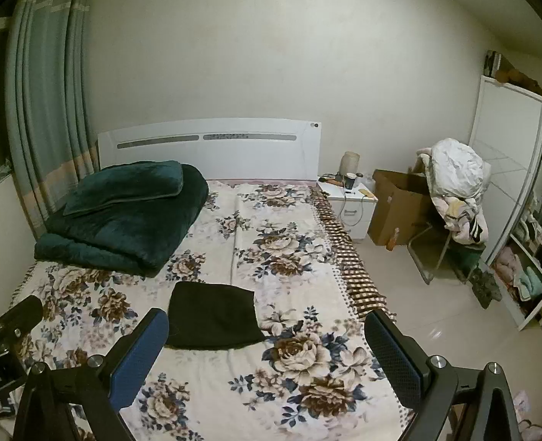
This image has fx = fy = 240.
What distance separates the cardboard box @ (398, 208) from point (200, 153) in centimeters? A rough figure will do.
Answer: Roughly 153 centimeters
How far is the cardboard box @ (398, 208) from me, looking through this camera in centimeters? A rough figure will do.
Answer: Roughly 166 centimeters
From point (261, 405), how far is the nightstand @ (348, 204) in centimeters? A rough figure will do.
Answer: Roughly 141 centimeters
depth check: point (261, 405) beyond point (445, 180)? Answer yes or no.
Answer: No
distance from camera to point (331, 240) in centimeters? A rough figure will do.
Answer: Roughly 111 centimeters
Can you tell me whether point (247, 54) or point (289, 118) is closer to the camera?
Answer: Point (247, 54)
What's the z-distance of the nightstand @ (348, 204) from the camera in centimeters? A rough figure will do.
Answer: Roughly 162 centimeters
What is the depth value of point (316, 116) in centimeters? A rough figure will do.
Answer: Roughly 159 centimeters
